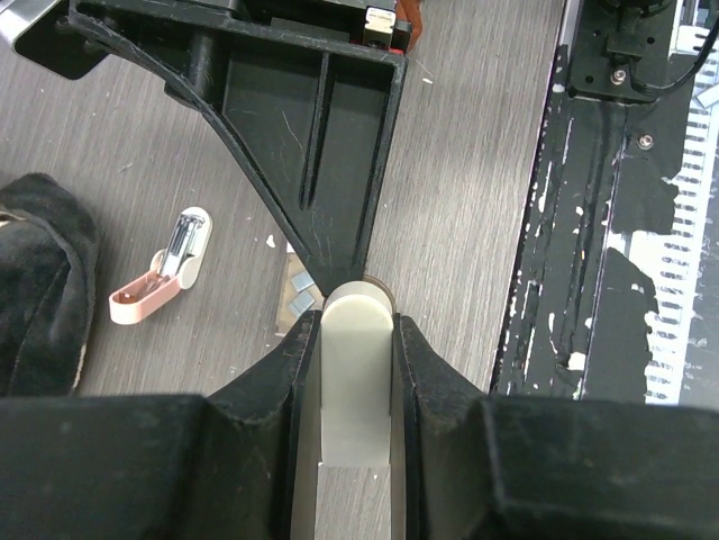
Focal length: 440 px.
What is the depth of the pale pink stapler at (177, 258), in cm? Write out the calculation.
Actual span ≈ 10.6 cm
Edge pixels: (121, 325), (210, 221)
Span in the image = √((210 - 121)² + (325 - 221)²) = 137 px
Distance = focal length × actual span / span in the image = 440 × 10.6 / 137 = 34.0 cm
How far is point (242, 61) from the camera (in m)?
0.142
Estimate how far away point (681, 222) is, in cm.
32.9
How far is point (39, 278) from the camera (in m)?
0.301
